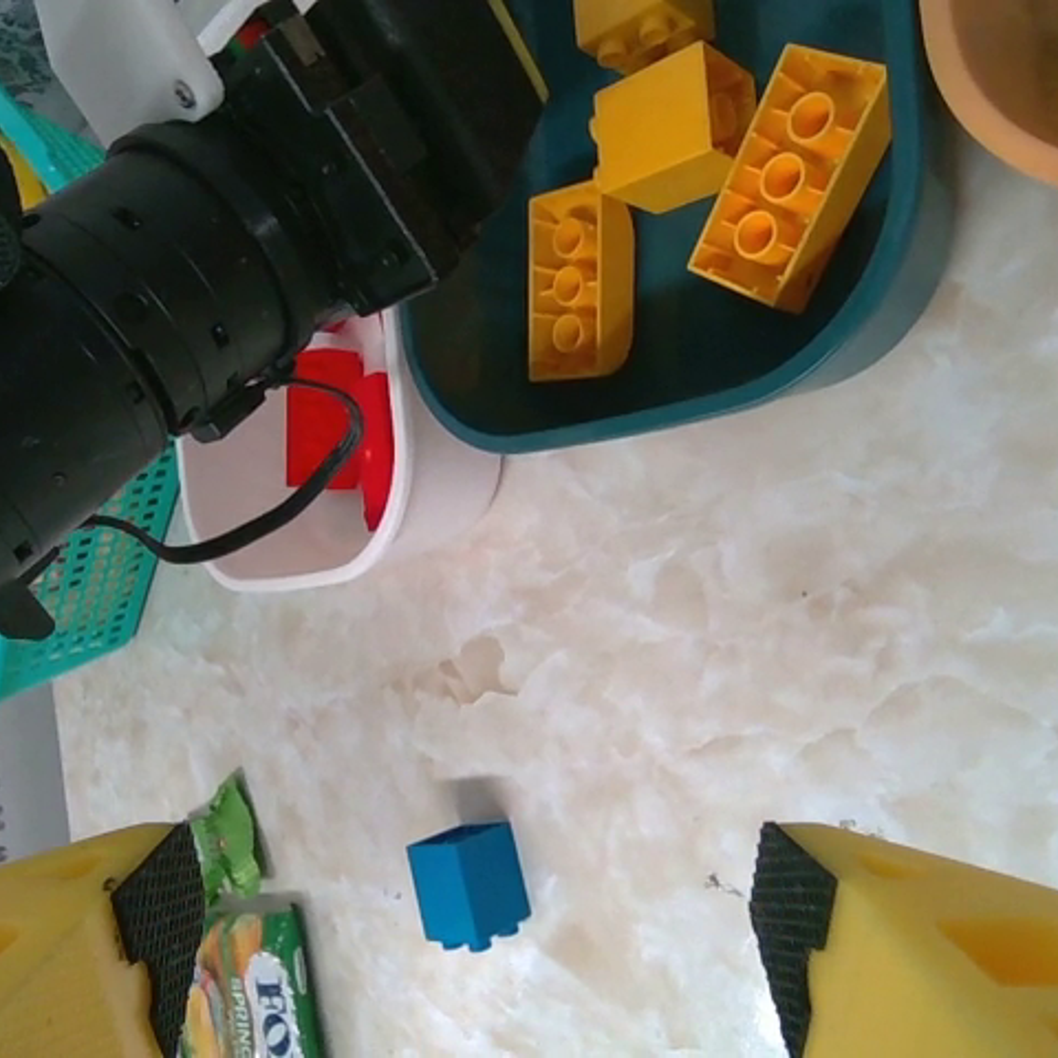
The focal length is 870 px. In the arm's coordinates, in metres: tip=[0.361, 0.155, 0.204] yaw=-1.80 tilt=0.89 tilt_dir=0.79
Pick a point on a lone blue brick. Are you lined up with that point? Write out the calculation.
Lone blue brick: pixel (470, 882)
Going straight down, the gripper lands at: (1005, 654)
Offset right in the picture ≈ -0.173 m
Offset up in the picture ≈ -0.106 m
Picture right, in the arm's axes = (cos(yaw), sin(yaw)) = (cos(-1.80), sin(-1.80)) = (-0.227, -0.974)
Picture up, in the arm's axes = (-sin(yaw), cos(yaw)) = (0.974, -0.227)
Move = offset right · picture right + offset up · picture up = -0.173 · (-0.227, -0.974) + (-0.106) · (0.974, -0.227) = (-0.064, 0.193) m
Target = tip + move = (0.361, 0.155) + (-0.064, 0.193) = (0.297, 0.348) m
Length of the move = √((-0.064)² + 0.193²) = 0.203 m
Lined up (within 0.02 m)? 0.203 ≥ 0.02, so no
